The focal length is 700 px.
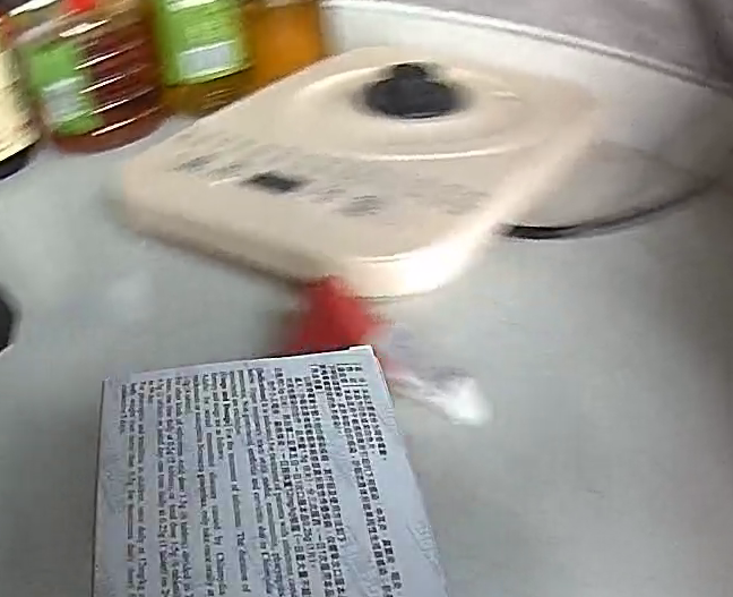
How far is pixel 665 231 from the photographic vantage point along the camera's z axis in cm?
30.7

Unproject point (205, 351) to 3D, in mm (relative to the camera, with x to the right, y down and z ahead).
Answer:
(-58, 19, 249)

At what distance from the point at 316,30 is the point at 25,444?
31.1 cm

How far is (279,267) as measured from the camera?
10.24 inches

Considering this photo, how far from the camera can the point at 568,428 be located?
213 mm

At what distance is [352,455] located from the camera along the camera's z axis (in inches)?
5.21

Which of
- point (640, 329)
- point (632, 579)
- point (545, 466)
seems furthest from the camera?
point (640, 329)

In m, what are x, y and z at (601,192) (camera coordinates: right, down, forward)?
(0.116, -0.057, 0.333)

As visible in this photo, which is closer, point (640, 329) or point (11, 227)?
point (640, 329)

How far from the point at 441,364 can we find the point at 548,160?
126 mm

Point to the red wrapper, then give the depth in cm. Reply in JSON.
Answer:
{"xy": [331, 306], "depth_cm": 22.5}

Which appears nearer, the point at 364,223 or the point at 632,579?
the point at 632,579

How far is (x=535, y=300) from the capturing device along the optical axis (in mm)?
264

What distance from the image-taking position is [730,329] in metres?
0.252

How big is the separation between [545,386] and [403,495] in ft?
0.376

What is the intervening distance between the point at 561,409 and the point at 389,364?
5.9cm

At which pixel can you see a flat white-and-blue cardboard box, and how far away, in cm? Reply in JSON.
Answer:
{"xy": [274, 595], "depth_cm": 10.8}

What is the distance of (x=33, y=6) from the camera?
1.166 ft

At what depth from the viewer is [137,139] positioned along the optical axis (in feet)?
1.359
